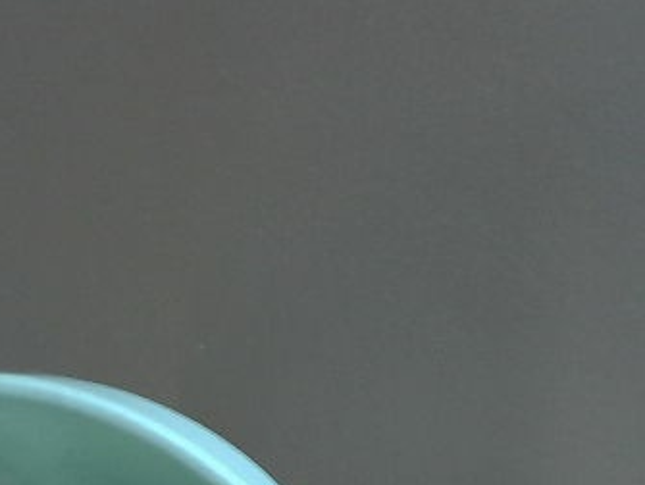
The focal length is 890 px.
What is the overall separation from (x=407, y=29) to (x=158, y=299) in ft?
0.30

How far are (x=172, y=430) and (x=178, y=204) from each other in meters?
0.06

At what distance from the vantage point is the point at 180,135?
225 mm

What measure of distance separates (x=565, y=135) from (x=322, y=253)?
0.07 m

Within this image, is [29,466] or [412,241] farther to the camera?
[412,241]

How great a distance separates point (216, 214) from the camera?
0.22m

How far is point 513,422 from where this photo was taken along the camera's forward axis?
21.7 cm

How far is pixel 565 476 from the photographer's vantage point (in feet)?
0.71

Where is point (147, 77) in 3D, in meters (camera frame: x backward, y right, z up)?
(-0.226, -0.044, 0.042)

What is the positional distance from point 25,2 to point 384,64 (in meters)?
0.09

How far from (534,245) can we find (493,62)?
0.04 m

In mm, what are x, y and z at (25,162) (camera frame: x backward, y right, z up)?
(-230, -77, 21)

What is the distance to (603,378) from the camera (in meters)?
0.21

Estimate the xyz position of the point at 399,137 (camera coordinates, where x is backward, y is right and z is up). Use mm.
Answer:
(-219, 19, 26)

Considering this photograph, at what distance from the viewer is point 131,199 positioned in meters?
0.23

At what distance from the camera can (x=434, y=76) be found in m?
0.22

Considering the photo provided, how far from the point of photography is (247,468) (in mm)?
212

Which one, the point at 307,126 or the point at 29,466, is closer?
the point at 29,466

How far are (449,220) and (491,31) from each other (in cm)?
4.6

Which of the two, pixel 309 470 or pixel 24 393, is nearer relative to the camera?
pixel 24 393

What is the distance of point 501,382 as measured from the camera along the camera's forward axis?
0.22 metres
